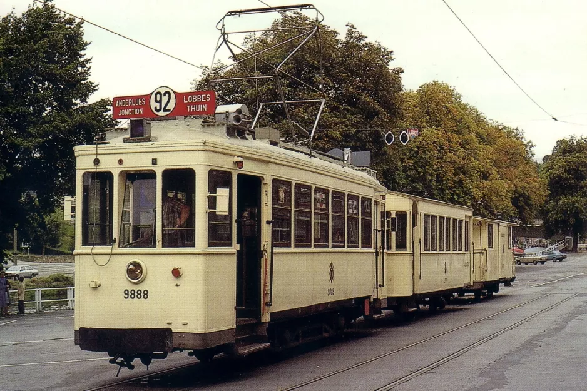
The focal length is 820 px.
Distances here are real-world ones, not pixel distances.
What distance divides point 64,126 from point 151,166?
16879mm

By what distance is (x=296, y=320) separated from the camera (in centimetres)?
1320

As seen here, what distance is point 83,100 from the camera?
91.3 feet

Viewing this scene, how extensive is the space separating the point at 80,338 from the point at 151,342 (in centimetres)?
100

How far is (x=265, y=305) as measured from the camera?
37.0 feet

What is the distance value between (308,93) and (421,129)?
699 inches

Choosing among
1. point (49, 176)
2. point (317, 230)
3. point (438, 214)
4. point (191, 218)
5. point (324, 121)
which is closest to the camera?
point (191, 218)

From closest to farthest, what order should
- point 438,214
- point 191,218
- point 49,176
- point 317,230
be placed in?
point 191,218 → point 317,230 → point 438,214 → point 49,176

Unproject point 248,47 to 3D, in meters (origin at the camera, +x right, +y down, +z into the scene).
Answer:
(-2.05, -6.69, 37.19)

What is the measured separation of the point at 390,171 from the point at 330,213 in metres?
24.6

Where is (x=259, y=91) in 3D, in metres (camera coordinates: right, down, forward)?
(-1.28, -3.93, 30.97)

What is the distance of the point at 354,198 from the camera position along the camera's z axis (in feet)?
49.7

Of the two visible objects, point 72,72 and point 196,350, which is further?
point 72,72

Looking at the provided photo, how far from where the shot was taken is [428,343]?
14.9 meters

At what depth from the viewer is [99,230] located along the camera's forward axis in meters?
10.4

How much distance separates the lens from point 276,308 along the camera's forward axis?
1162 centimetres

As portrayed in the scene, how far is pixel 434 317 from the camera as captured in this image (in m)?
21.6

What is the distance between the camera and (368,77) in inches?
1362

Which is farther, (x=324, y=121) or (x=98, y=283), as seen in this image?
(x=324, y=121)

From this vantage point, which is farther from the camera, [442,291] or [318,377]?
[442,291]

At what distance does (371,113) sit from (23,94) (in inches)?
557

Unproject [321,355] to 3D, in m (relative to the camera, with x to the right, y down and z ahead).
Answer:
(0.46, 2.64, 13.64)

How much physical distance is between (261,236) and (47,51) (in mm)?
18247
